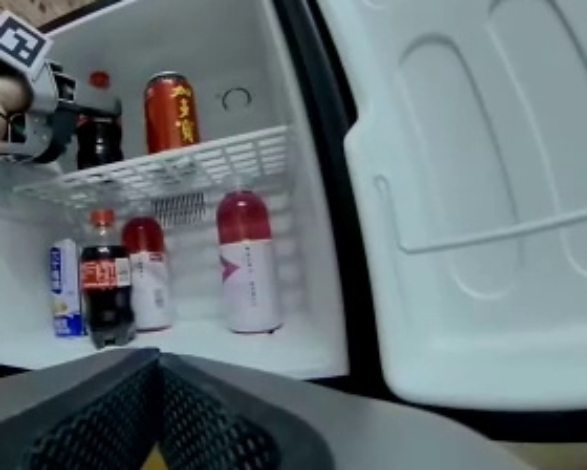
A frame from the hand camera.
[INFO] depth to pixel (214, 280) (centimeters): 45.1
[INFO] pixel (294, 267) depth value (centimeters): 43.0
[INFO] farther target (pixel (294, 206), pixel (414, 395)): pixel (294, 206)
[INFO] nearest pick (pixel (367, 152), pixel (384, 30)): pixel (367, 152)
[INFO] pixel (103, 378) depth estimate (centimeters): 7.8
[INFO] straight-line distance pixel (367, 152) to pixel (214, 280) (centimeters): 34.1
